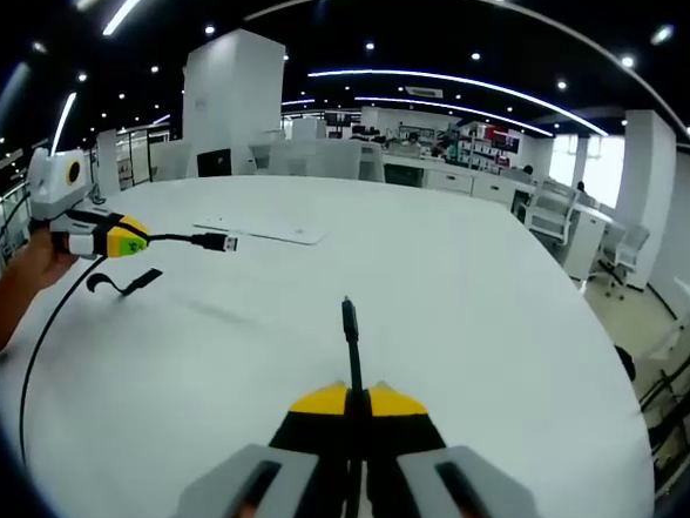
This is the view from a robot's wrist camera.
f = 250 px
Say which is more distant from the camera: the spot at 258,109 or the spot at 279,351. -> the spot at 258,109
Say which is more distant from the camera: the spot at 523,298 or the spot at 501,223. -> the spot at 501,223
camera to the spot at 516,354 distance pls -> ~176 mm
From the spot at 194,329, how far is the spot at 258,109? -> ~3246 mm
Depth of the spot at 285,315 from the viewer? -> ~227 mm
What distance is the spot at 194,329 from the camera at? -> ~197 mm
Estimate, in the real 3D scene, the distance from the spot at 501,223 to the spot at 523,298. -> ~373 mm
